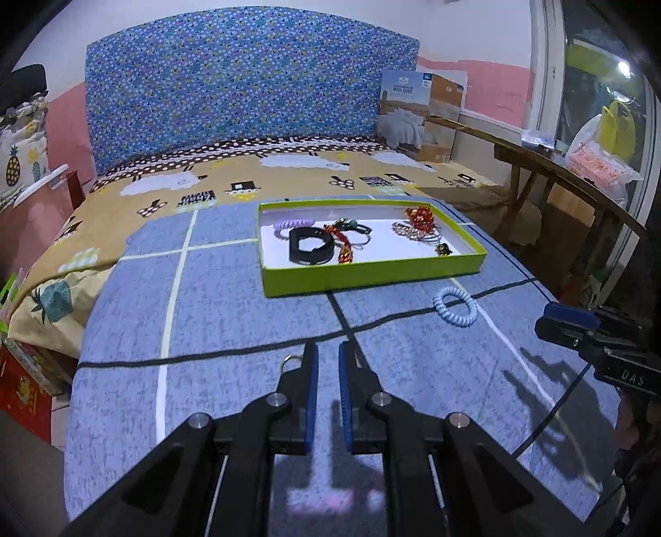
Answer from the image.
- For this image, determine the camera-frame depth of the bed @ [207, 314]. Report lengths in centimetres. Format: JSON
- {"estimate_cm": 21}
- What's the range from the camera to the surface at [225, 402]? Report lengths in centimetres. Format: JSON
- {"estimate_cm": 15}
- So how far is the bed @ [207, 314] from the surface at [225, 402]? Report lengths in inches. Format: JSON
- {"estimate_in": 4}
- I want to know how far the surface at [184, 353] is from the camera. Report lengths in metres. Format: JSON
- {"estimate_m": 0.18}
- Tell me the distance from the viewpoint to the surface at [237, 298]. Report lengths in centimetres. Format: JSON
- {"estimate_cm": 23}
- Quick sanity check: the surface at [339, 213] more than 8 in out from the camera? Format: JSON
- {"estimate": true}
